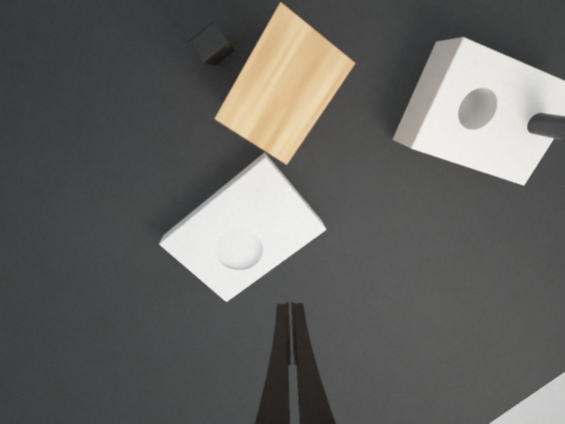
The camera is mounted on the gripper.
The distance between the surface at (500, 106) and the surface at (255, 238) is 168 millimetres.
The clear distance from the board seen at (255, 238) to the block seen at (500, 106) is 71 millimetres.
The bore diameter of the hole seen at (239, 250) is 33 millimetres.
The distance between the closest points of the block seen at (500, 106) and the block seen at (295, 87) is 59 millimetres.
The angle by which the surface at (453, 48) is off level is 89 deg.
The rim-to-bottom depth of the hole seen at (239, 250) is 3 millimetres.
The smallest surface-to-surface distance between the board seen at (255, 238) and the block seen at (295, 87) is 11 millimetres.
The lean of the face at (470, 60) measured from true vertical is 90 deg.
